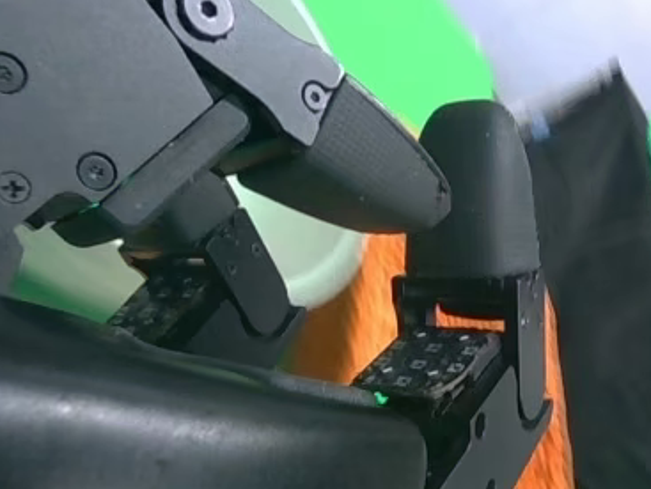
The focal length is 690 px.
Pixel (588, 183) or pixel (144, 465), which one's closer? Pixel (144, 465).
In this image, which is closer: pixel (520, 195) or pixel (261, 135)? Pixel (261, 135).
How far off is pixel (31, 38) from whoever took this picture? 9.1 cm.
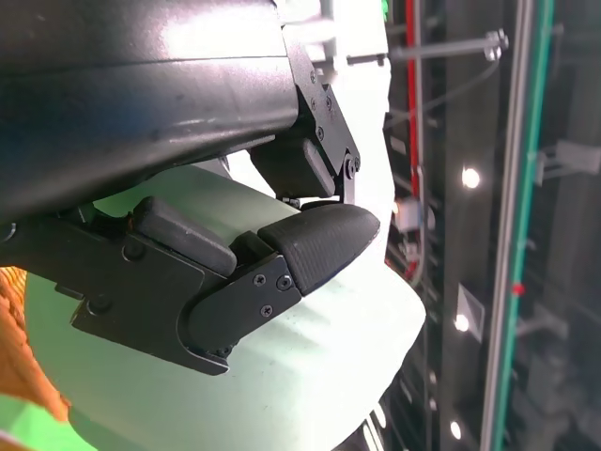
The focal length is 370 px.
Pixel (464, 244) or pixel (421, 342), which one's closer? Pixel (464, 244).
In this image, which is closer: pixel (477, 342) or pixel (375, 191)? Pixel (375, 191).
How far off is pixel (461, 373) from whoever took this picture? 432.5 cm.
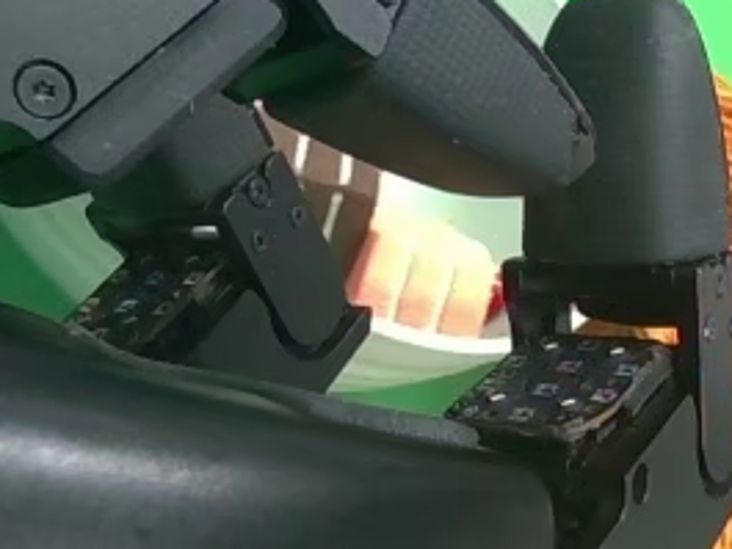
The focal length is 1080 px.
Pixel (650, 120) or pixel (109, 448), which one's closer? Pixel (109, 448).
How far off is pixel (575, 213) from whoever took this picture? 16.0 cm.
